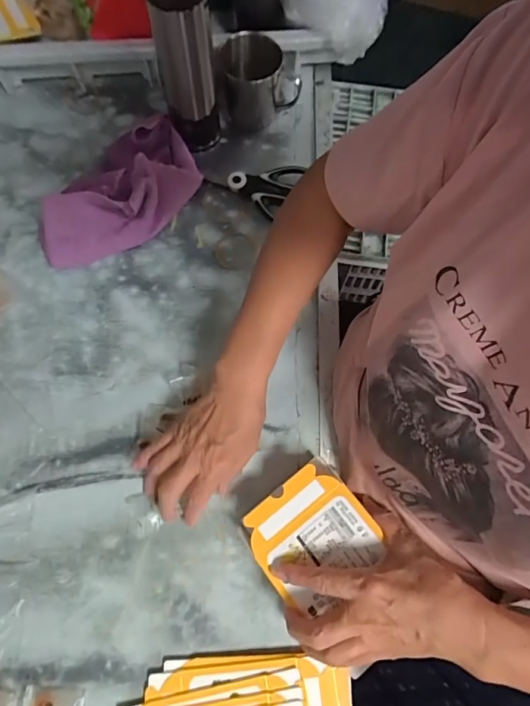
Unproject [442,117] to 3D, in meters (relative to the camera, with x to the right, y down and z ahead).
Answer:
(0.111, -0.148, 0.258)

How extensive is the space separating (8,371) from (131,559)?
0.248 m

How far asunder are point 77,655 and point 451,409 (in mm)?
399

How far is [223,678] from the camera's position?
37.1cm

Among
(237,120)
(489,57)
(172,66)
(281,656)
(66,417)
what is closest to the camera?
(489,57)

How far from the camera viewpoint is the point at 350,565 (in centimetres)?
36.2

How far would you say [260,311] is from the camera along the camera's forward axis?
39.2cm

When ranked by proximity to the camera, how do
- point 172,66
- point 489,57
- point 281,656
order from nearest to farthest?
point 489,57 < point 281,656 < point 172,66

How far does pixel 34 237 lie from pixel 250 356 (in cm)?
34.6

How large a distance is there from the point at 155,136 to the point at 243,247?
0.196 metres

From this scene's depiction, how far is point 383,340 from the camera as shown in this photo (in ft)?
1.069

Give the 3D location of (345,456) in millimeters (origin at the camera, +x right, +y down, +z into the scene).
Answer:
(83, 106, 423)

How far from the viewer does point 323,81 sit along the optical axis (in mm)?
615

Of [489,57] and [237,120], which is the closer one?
[489,57]

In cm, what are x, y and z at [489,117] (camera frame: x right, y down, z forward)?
(12.8, -13.4, 23.4)

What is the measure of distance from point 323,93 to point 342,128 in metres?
0.324

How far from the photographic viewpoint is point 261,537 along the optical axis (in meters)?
0.380

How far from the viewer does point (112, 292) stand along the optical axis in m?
0.498

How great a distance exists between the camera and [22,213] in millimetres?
536

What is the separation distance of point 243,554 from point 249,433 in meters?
0.130

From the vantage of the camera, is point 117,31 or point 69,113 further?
point 69,113

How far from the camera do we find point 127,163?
21.24 inches
